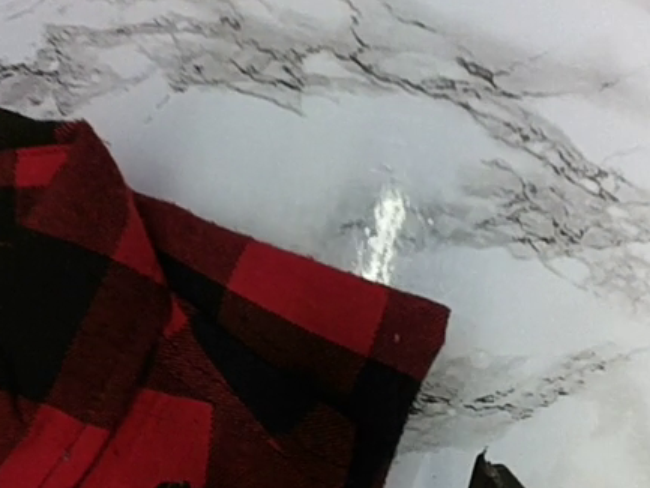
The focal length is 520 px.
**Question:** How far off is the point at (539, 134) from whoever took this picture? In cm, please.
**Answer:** 15.8 centimeters

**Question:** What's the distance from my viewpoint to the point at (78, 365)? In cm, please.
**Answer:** 11.2 centimeters

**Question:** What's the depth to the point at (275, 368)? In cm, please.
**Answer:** 13.1 centimeters

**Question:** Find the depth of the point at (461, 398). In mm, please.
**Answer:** 146 millimeters

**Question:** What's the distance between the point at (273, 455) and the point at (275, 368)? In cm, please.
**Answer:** 2.3 centimeters

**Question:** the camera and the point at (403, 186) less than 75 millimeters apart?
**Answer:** no

